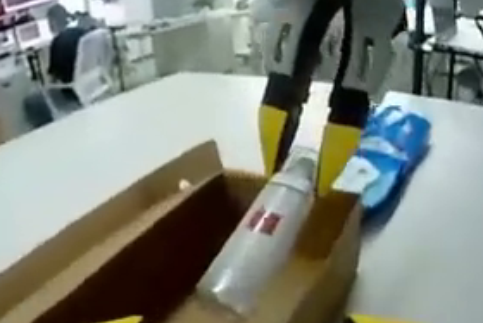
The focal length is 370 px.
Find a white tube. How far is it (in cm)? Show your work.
Position in the image: (263, 249)
Endpoints: (245, 215), (292, 247)
Span in the image = sqrt((292 - 245)^2 + (247 - 215)^2) = 57 px
Actual span ≈ 3.1 cm
Depth = focal length * actual span / span in the image = 370 * 3.1 / 57 = 20.1 cm
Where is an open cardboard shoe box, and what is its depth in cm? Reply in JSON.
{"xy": [185, 320], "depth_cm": 31.1}
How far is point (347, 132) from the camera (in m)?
0.209
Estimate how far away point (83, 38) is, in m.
2.407
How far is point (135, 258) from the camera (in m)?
0.291
